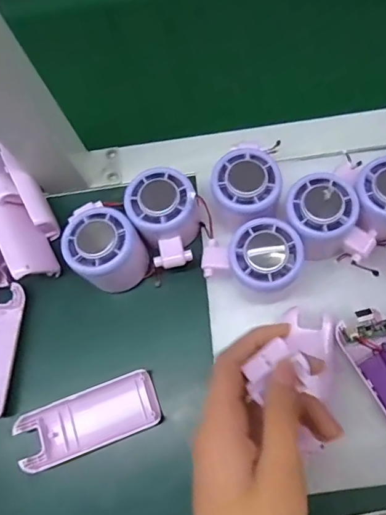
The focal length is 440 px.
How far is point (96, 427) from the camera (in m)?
0.332
